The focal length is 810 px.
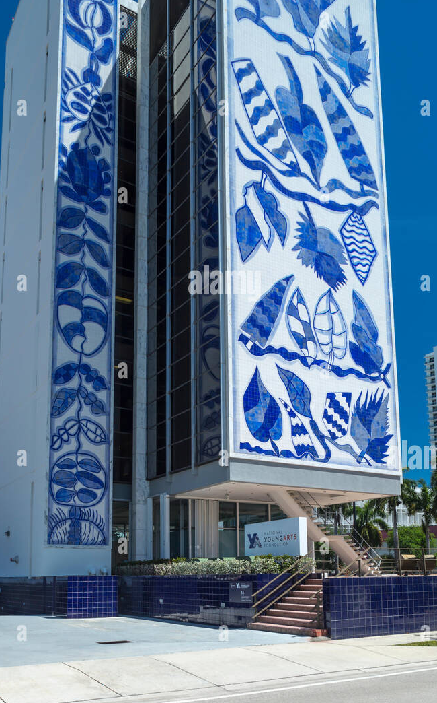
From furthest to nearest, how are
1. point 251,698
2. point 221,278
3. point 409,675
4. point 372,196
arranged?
1. point 372,196
2. point 221,278
3. point 409,675
4. point 251,698

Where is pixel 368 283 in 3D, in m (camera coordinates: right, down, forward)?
(7.62, -3.48, 41.05)

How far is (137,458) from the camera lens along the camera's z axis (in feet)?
137

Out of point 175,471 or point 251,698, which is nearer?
point 251,698

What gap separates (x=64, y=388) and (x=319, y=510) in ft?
51.2

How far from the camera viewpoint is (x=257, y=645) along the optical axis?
776 inches

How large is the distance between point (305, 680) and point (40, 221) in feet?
107

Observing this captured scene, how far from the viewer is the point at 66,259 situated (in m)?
40.6

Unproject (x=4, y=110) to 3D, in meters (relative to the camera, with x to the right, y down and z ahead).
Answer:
(-14.74, -16.58, 55.14)

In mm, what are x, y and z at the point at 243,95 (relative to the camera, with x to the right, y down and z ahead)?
(1182, -11971, 37492)

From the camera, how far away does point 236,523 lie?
4048 cm

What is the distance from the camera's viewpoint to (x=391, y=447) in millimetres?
39939

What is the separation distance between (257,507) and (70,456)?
972 cm

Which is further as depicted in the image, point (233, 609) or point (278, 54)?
point (278, 54)

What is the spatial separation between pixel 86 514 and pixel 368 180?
73.2 ft

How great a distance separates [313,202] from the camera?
129 feet

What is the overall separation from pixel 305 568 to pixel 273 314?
524 inches

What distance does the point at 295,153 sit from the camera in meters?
39.1

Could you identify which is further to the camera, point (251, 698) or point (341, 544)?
point (341, 544)

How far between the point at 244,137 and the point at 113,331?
468 inches

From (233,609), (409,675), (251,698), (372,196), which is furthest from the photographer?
(372,196)

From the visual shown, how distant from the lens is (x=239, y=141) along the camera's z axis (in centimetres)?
3672

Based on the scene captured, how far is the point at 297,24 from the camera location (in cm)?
4082
